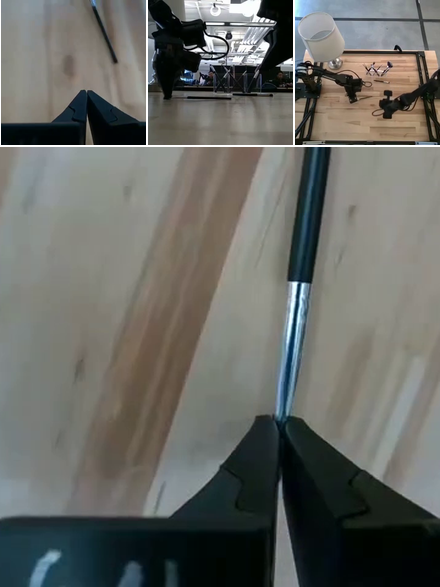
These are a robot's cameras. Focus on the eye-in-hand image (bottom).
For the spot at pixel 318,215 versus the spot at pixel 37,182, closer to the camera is the spot at pixel 37,182.
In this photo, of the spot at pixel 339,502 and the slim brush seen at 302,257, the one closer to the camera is the spot at pixel 339,502.
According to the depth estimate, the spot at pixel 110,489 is 10 cm from the camera.
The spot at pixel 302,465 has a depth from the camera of 8 cm.
